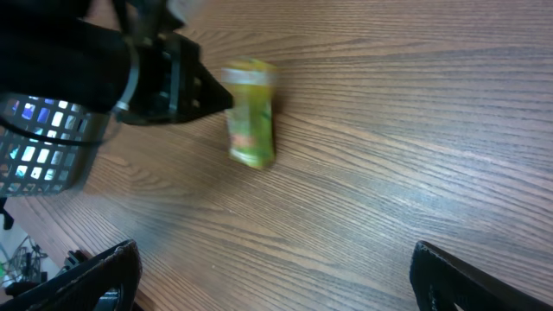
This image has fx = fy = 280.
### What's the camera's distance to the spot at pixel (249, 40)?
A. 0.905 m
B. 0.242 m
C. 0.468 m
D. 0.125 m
C.

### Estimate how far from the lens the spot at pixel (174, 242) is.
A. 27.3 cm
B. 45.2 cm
B.

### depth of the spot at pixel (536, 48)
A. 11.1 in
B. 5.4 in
A.

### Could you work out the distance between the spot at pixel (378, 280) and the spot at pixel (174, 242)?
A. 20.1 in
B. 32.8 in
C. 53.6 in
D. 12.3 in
D.

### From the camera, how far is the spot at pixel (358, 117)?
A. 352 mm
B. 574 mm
A.

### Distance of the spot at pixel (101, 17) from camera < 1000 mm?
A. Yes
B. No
A.

